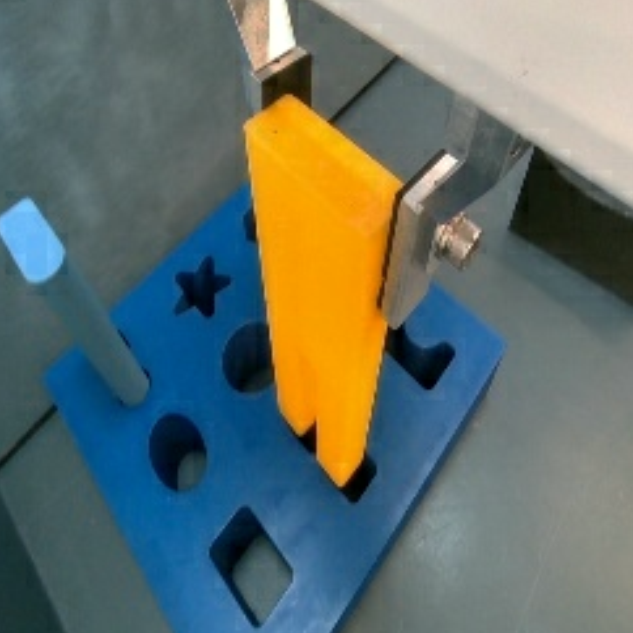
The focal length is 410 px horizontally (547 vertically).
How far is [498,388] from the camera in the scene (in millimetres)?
309

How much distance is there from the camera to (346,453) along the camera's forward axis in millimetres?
204

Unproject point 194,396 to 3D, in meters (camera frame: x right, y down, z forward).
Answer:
(-0.081, 0.040, 0.270)

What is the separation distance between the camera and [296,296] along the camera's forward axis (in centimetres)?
15.7

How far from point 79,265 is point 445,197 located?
0.32 meters

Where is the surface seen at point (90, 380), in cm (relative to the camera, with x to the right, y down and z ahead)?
(-15.7, 3.3, 28.1)

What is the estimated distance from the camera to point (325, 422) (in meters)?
0.20

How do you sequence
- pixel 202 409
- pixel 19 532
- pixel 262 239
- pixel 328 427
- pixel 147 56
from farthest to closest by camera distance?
pixel 147 56 > pixel 19 532 > pixel 202 409 > pixel 328 427 > pixel 262 239

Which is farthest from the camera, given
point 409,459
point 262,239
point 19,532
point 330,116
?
point 330,116

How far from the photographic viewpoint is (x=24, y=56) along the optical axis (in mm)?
314

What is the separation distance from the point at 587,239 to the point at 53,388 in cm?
41.4

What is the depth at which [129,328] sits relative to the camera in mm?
298

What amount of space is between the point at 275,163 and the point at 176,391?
182mm

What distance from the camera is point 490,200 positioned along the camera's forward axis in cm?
39.6

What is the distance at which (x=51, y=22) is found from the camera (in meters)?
0.32

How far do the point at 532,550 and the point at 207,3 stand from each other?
431 mm

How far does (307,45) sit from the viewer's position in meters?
0.44

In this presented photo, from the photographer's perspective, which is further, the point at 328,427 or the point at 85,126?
the point at 85,126

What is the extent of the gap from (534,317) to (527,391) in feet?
0.17

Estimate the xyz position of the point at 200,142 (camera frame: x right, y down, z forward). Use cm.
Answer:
(-11.0, -12.3, 38.4)

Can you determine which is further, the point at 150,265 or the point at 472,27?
the point at 150,265

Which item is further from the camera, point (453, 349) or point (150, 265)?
point (150, 265)
